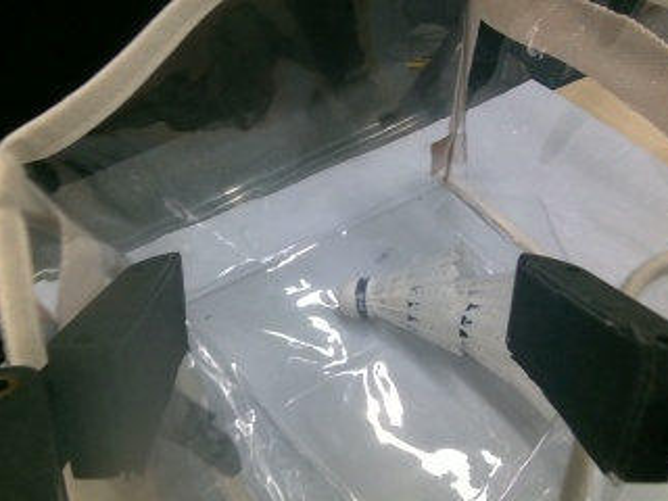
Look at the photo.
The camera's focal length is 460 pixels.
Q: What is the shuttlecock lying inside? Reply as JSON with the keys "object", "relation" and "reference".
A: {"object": "shuttlecock", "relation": "in", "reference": "clear plastic container with beige edging"}
Q: Distance to the shuttlecock near (x=428, y=301) exceeds distance to the spot at (x=537, y=307) by how much? (Unit: inches) Write numbers in words.
A: Eight inches.
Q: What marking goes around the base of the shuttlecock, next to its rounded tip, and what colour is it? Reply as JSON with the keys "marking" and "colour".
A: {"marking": "band", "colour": "dark blue"}
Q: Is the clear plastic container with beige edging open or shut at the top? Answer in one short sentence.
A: The clear plastic container is open at the top.
Q: need distance the spot at (x=339, y=389) to the shuttlecock near (x=428, y=301)
(Unit: inches) Write numbers in words.
A: Three inches.
